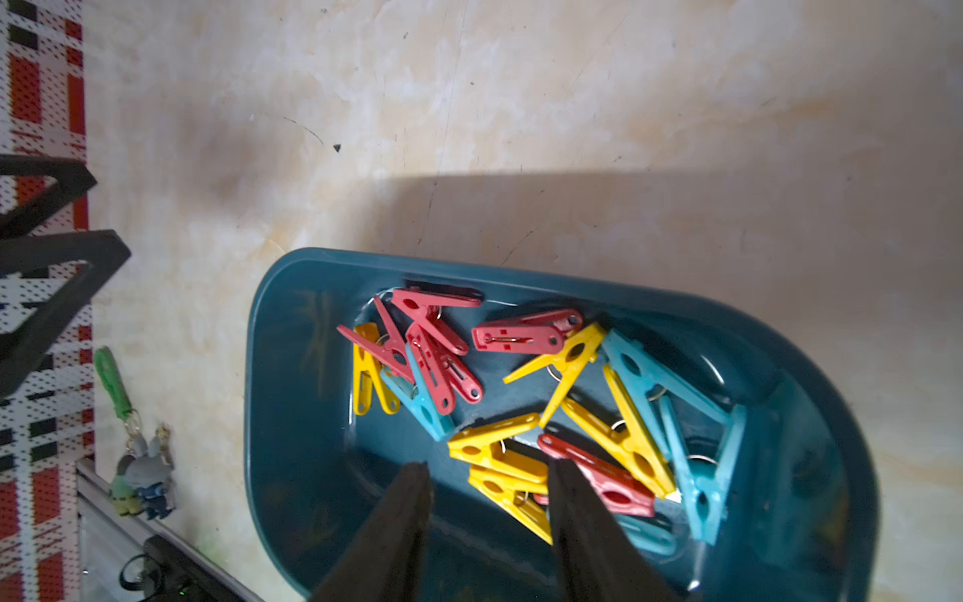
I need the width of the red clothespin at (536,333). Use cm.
1.7 centimeters
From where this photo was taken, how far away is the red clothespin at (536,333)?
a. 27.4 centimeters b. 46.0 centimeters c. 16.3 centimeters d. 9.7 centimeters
c. 16.3 centimeters
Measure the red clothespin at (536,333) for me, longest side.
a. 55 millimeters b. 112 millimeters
a. 55 millimeters
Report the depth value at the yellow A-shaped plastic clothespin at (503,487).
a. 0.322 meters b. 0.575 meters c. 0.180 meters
c. 0.180 meters
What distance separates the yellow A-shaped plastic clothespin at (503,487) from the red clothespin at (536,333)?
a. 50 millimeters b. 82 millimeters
b. 82 millimeters
